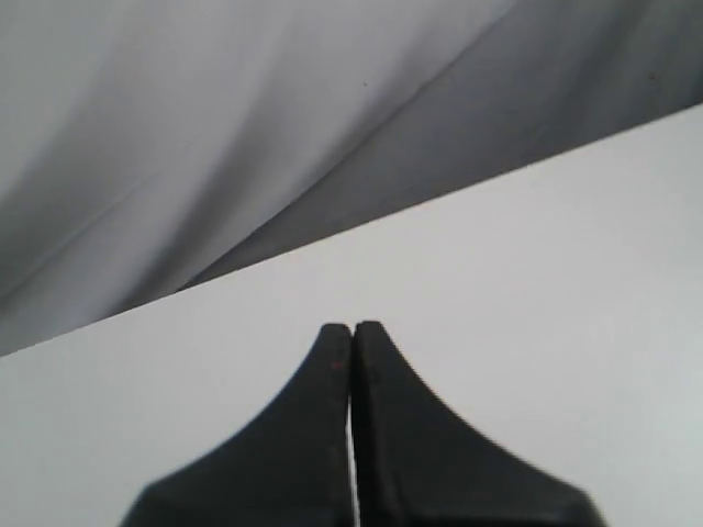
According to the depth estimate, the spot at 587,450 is 16.3 inches from the camera.
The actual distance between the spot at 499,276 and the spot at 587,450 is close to 8.1 inches.
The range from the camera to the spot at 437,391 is 19.3 inches.
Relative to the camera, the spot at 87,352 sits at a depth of 26.0 inches.
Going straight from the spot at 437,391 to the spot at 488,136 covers 25.5 inches.
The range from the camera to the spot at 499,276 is 22.8 inches.
